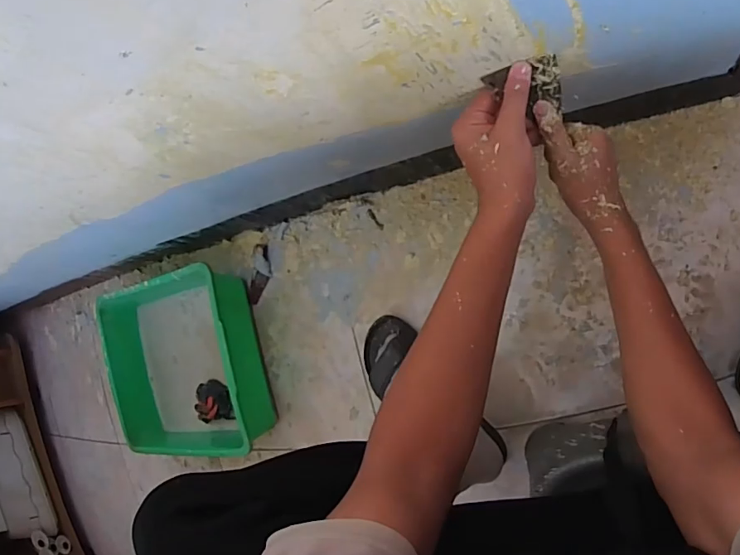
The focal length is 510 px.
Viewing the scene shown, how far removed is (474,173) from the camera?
1.434ft

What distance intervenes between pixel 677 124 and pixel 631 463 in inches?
18.22

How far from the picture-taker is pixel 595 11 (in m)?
0.32

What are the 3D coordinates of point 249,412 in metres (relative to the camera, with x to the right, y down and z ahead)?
(-0.205, 0.213, 0.785)

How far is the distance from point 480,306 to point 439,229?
1.114 ft

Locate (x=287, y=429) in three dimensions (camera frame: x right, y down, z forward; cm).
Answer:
(-16.4, 26.8, 88.2)

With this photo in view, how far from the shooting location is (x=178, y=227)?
79.5 cm

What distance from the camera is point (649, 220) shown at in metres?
0.61

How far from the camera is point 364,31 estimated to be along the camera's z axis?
1.083 ft

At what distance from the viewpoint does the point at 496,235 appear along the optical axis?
41.7 centimetres

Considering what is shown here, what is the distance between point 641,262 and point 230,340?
614mm

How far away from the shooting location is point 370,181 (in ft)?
2.40

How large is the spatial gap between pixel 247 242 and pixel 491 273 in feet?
1.99

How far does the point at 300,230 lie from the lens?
85.2 centimetres

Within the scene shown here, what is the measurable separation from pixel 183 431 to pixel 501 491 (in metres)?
0.66

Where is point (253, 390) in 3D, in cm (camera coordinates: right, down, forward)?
(-19.9, 18.2, 80.5)

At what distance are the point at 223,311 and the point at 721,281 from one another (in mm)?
741

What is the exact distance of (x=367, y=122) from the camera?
0.50m
